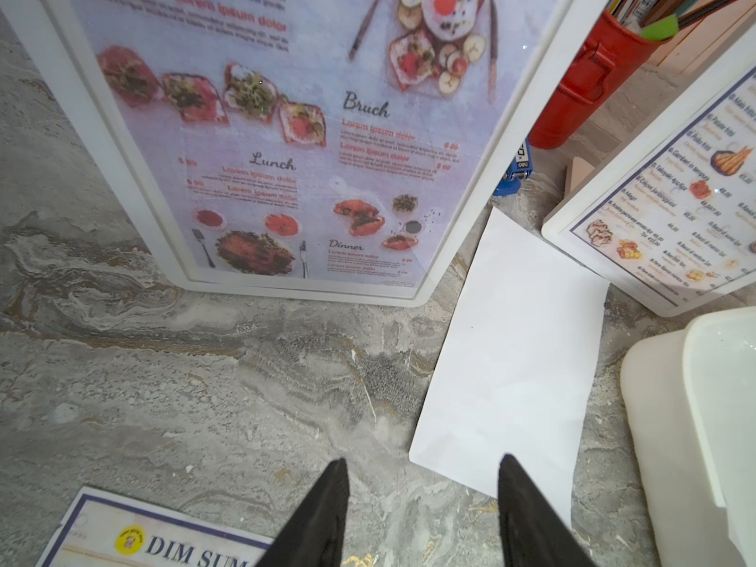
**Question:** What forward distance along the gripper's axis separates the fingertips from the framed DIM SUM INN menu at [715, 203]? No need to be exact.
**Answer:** 17 cm

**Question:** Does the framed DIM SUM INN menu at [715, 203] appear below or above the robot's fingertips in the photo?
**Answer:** above

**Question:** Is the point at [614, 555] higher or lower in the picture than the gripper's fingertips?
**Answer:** lower

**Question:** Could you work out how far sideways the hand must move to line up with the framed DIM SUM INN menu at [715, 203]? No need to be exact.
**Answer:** 22 cm to the right

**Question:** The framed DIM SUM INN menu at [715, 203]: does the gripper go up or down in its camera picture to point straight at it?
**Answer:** up

